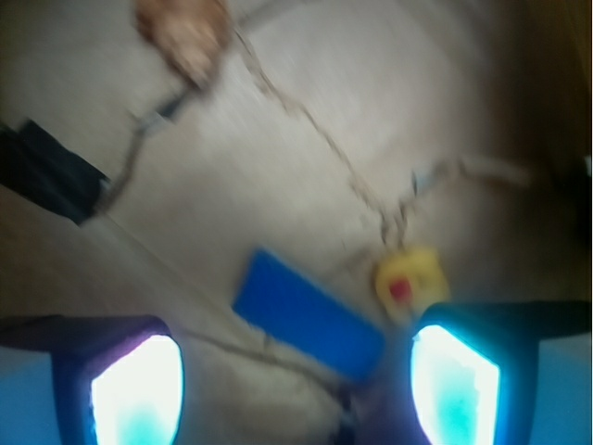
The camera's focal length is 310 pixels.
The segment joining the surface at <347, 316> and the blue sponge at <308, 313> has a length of 18mm.
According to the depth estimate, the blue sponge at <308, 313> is 127mm from the camera.
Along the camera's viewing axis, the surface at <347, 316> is 130mm out.
